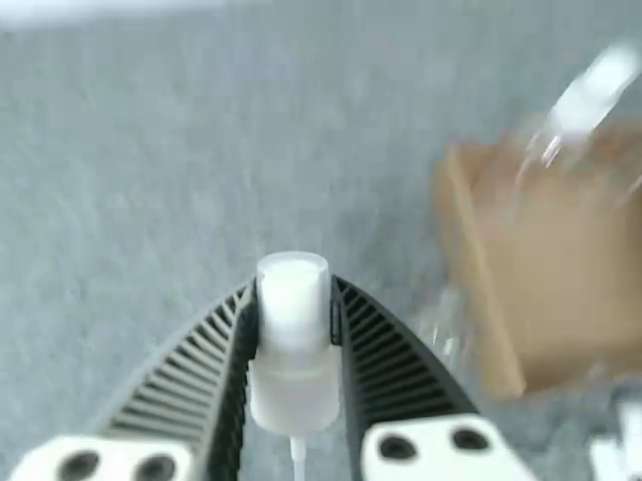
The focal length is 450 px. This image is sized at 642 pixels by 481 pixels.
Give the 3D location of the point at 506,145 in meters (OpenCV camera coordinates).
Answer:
(0.126, -0.067, 0.307)

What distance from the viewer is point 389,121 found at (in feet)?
1.045

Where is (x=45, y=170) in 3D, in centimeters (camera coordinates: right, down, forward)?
(-19.2, -5.2, 31.7)

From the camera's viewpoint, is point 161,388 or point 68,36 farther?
point 68,36

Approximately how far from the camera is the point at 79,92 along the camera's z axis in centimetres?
33.6

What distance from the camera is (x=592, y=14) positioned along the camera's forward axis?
13.46 inches

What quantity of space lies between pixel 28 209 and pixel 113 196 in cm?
5.9

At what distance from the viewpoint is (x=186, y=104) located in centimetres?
32.6

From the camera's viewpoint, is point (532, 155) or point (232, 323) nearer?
point (232, 323)

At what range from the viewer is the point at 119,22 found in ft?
1.160

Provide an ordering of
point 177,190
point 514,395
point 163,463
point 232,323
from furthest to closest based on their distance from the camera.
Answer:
point 177,190 > point 514,395 > point 232,323 > point 163,463

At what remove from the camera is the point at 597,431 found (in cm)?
25.8

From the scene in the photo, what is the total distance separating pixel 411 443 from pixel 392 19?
13.33 inches

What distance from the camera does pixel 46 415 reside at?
0.270 metres

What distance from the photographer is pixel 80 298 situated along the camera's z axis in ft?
0.949

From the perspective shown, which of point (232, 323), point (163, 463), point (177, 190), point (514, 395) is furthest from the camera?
point (177, 190)

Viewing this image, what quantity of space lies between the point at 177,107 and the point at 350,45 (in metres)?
0.135

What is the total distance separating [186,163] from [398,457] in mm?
274

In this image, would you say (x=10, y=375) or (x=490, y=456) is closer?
(x=490, y=456)

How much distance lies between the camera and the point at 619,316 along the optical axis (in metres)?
0.278

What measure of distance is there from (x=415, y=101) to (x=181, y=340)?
0.271 metres

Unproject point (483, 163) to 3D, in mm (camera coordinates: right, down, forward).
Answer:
(109, -54, 303)

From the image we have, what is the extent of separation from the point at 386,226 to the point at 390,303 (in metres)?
0.050
